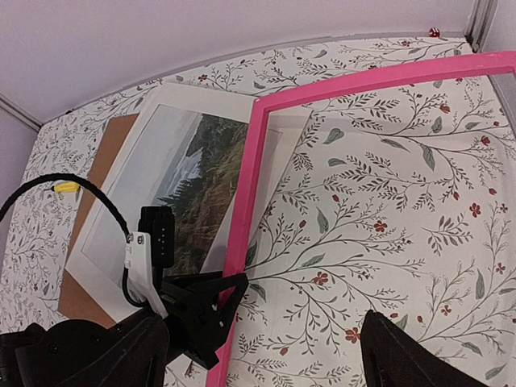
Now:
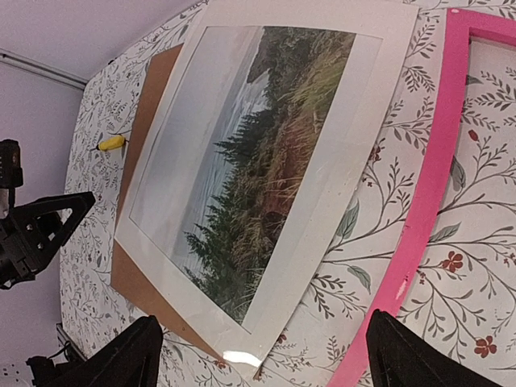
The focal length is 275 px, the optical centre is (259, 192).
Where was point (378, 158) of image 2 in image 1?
[270, 213]
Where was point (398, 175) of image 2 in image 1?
[283, 224]
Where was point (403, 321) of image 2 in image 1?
[290, 320]
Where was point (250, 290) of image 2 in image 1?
hidden
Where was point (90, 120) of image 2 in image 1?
[44, 162]
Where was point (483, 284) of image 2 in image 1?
[344, 292]
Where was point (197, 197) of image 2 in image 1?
hidden
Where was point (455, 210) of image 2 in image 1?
[321, 246]
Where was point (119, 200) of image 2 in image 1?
[72, 237]
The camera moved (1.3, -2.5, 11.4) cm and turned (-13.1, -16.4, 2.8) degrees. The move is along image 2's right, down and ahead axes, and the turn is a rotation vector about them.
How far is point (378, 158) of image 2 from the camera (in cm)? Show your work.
Match in image 1: (270, 213)
Lens distortion: too large to triangulate
Depth by eye ≈ 20.5 cm
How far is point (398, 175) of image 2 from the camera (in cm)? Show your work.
Match in image 1: (283, 224)
Lens distortion: too large to triangulate
Depth by eye ≈ 19.4 cm
